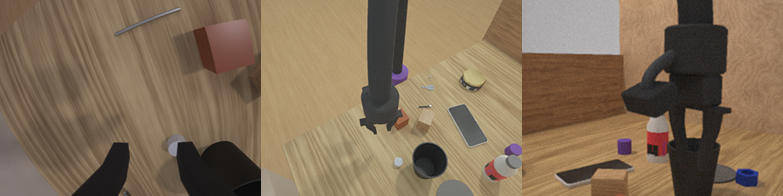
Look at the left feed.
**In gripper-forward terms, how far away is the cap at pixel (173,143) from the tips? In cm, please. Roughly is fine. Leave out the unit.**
9

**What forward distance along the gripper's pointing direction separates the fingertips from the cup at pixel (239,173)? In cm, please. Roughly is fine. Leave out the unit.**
3

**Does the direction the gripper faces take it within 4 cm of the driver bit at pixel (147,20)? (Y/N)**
N.

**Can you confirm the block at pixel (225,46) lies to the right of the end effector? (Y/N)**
Y.

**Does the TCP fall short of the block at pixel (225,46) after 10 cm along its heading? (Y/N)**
N.

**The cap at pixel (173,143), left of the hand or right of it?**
right

